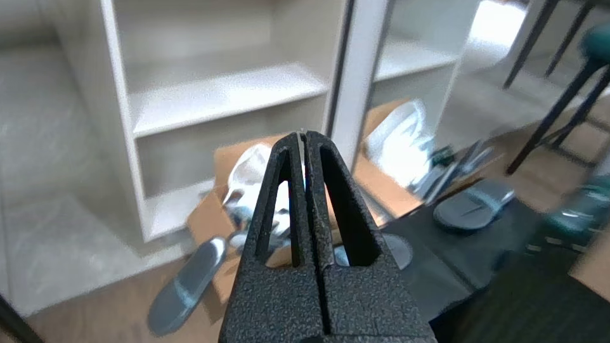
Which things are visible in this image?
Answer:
Visible are a black gripper, pale shelves, an open cardboard box, whitish plastic-like material, grey slippers, dark legs of a seat and a blurred green object.
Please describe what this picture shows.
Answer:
A black two-fingered gripper points toward a cluttered floor where an open cardboard box and grey slippers lie in front of pale shelving, with part of a dark-legged seat at the upper right.
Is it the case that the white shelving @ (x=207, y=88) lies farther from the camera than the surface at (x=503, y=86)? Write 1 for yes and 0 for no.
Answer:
0
